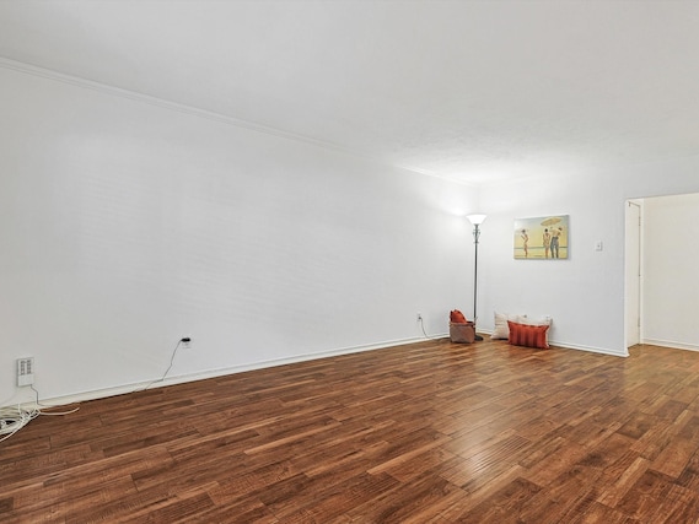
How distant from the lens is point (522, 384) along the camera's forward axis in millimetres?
3689

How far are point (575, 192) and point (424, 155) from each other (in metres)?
2.38

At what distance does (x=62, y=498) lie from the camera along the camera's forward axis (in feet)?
6.07

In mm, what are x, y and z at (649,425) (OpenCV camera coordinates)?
(2130, 1160, 2762)

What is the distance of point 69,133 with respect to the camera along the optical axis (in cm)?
310

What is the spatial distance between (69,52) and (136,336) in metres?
2.20

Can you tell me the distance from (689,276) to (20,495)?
7477mm

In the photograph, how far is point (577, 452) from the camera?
2335 mm

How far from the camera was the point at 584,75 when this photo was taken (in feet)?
9.15

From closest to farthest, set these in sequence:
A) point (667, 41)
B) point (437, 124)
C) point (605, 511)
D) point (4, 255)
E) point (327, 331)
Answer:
point (605, 511) < point (667, 41) < point (4, 255) < point (437, 124) < point (327, 331)

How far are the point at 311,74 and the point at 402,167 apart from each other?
2.86 m

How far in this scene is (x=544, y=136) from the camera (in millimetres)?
4126

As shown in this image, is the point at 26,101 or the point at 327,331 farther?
the point at 327,331

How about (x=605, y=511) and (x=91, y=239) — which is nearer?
(x=605, y=511)

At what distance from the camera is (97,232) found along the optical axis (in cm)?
321

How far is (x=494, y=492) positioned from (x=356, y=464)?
717 millimetres

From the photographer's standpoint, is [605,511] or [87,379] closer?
[605,511]

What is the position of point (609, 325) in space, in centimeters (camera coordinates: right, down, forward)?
(346, 85, 516)

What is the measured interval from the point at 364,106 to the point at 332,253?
6.03 feet

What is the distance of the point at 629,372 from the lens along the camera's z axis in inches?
166

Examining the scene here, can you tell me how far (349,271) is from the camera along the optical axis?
16.2 feet

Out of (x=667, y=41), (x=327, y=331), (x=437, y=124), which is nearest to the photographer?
(x=667, y=41)

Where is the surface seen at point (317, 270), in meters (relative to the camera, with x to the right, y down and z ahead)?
(-0.37, 0.10, 4.62)
